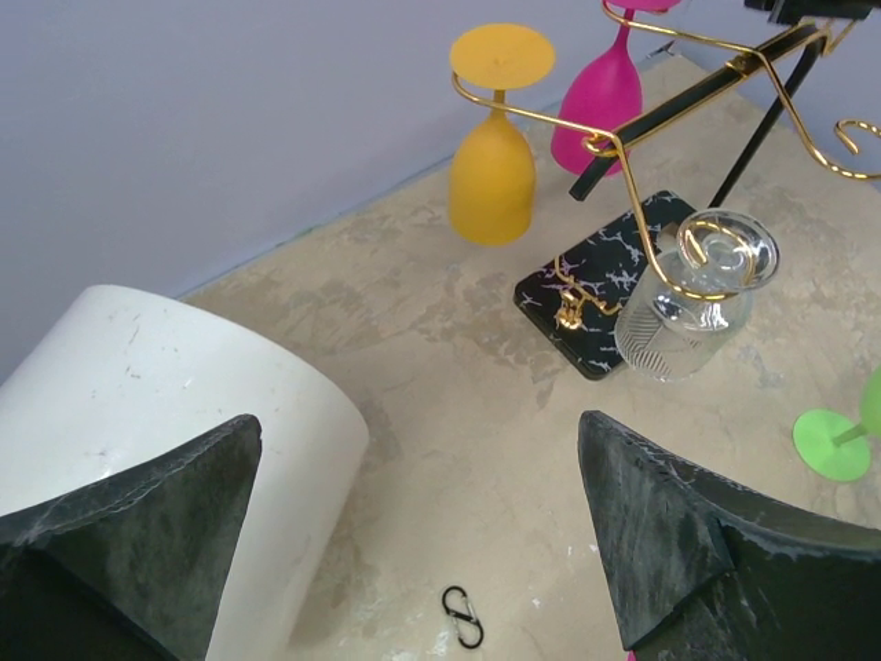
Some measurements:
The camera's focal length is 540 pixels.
fingertips → the black carabiner	375 mm
the white cylinder range from camera	292 mm
sideways offset of the white cylinder from fingertips	Left 163 mm
